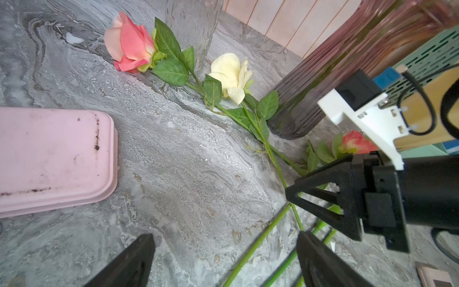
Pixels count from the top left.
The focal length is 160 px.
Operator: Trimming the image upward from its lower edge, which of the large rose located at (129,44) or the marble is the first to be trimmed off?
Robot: The marble
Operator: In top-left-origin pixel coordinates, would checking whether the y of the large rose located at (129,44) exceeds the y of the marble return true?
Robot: No
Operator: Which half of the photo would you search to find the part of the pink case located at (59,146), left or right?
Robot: Left
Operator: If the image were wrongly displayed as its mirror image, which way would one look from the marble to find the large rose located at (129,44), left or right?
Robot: Right
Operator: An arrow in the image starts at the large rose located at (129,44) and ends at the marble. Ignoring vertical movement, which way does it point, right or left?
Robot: Right
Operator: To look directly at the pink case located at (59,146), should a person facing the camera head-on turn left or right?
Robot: Right
